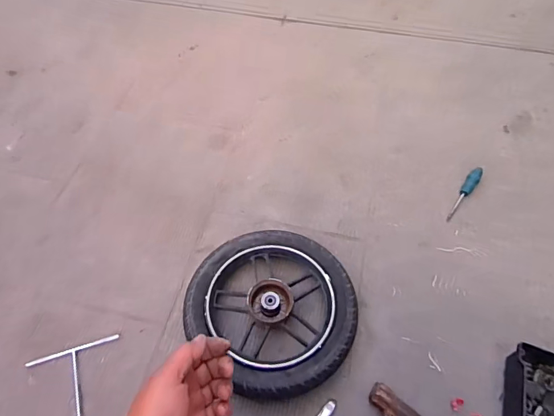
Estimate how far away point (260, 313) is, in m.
0.853
